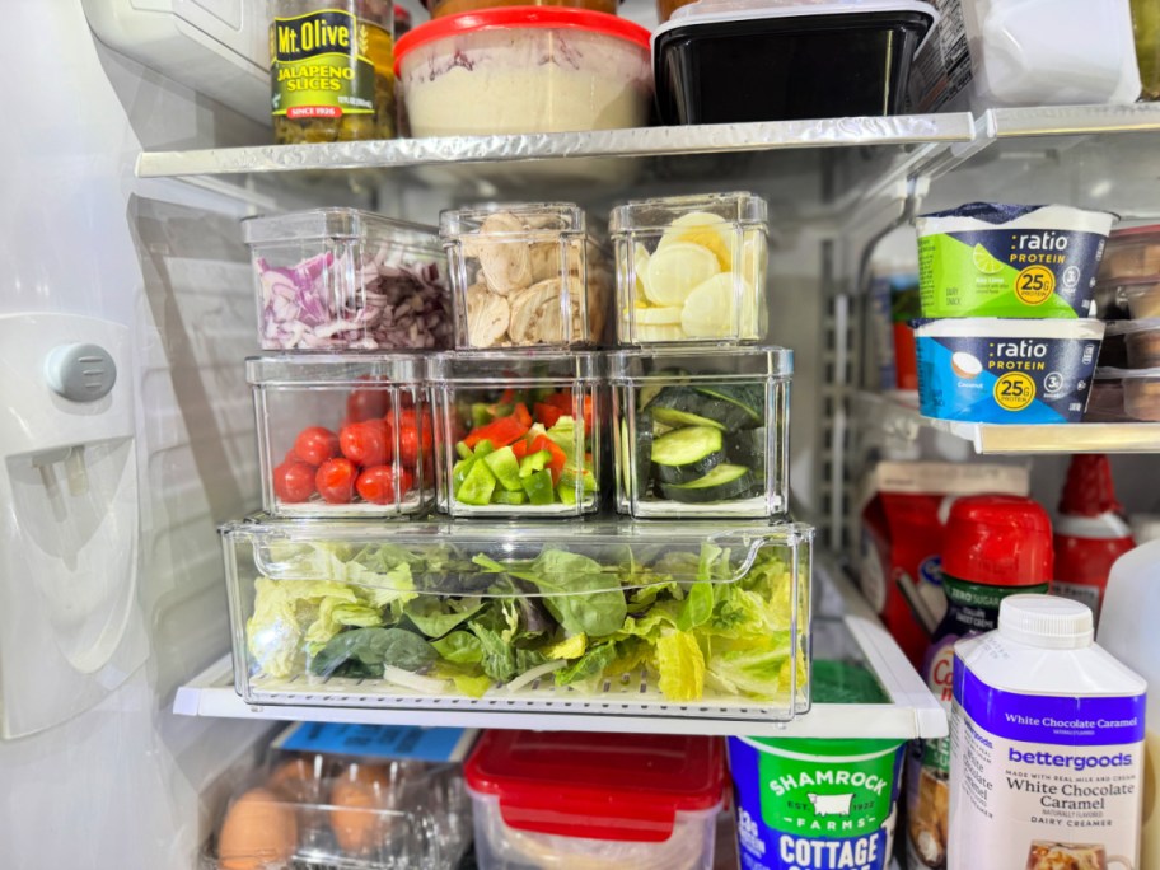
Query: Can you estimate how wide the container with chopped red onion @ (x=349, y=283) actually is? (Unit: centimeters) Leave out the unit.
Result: 8.2
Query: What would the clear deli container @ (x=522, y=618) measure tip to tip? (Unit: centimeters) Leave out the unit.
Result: 32.5
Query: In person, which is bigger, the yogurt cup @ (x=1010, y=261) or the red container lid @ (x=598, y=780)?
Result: red container lid
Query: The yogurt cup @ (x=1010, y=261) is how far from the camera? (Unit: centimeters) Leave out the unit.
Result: 54.6
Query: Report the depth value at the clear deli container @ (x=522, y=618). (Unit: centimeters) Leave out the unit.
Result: 57.7
